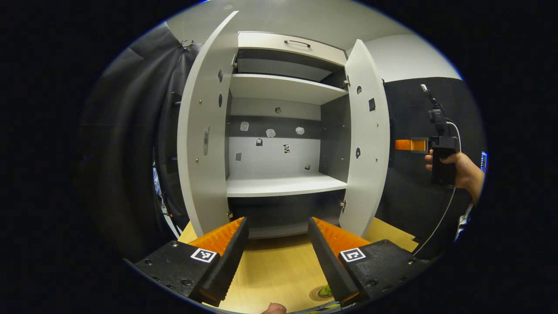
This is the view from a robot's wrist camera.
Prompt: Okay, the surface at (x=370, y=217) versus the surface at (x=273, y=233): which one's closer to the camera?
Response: surface at (x=370, y=217)

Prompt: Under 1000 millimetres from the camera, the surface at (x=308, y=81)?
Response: Yes

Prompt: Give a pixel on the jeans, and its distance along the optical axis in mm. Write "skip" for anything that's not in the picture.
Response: skip

